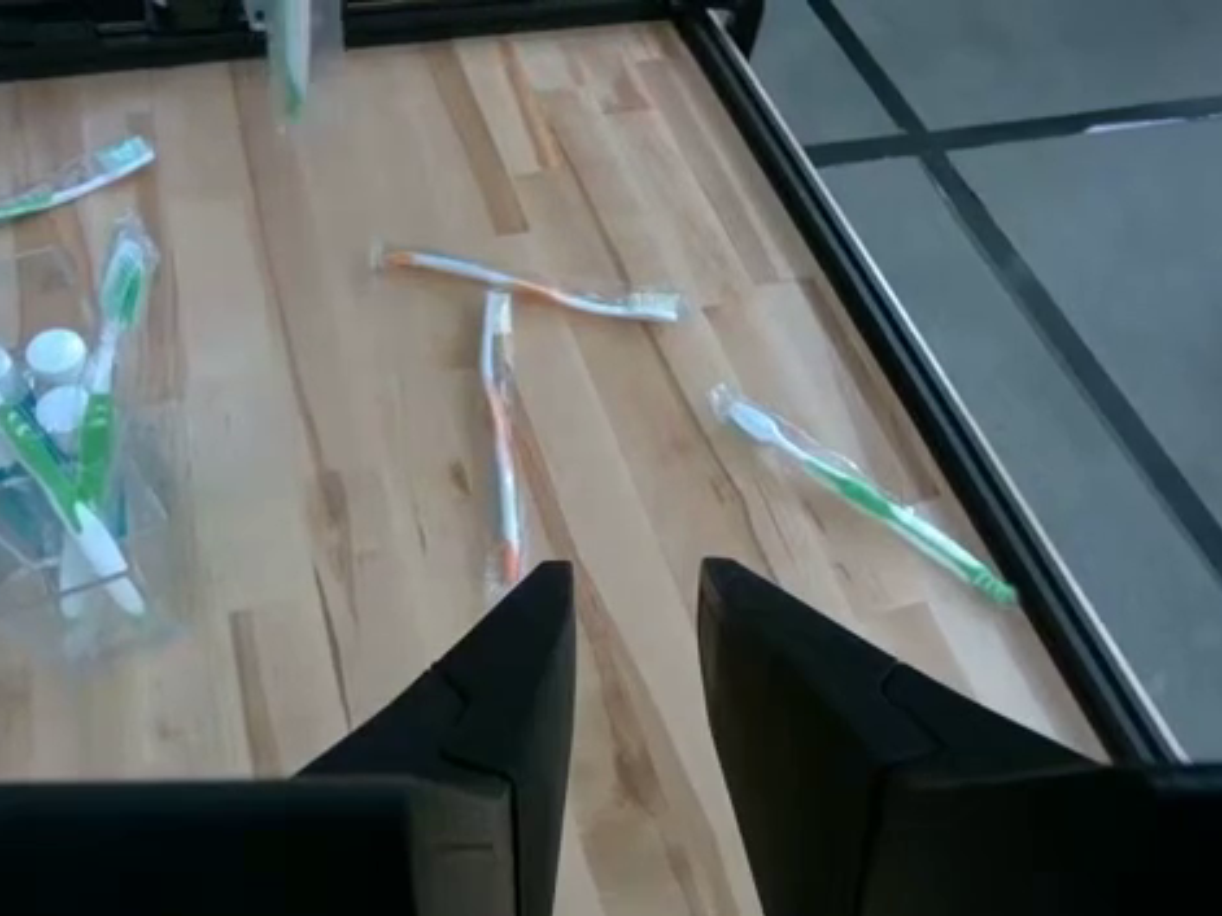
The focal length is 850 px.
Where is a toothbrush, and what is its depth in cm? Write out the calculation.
Position in the image: (751, 419)
Edge pixels: (715, 393), (1017, 595)
Size in pixels = sqrt((1017 - 715)^2 + (595 - 393)^2) = 363 px
Real size ≈ 19.9 cm
Depth = focal length * real size / size in pixels = 850 * 19.9 / 363 = 46.6 cm
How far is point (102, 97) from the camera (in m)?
0.567
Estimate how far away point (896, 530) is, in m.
0.475
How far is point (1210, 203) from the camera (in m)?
2.020
